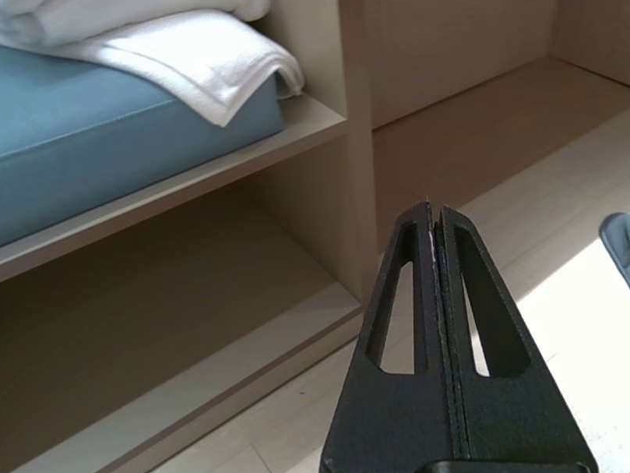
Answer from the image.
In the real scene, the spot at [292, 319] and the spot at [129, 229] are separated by 41.7 centimeters, point to point.
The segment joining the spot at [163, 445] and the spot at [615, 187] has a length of 108.9 centimeters.
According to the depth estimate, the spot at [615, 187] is 112.6 centimeters from the camera.
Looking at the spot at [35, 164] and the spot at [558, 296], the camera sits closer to the spot at [35, 164].
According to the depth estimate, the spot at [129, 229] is 106.8 centimeters from the camera.
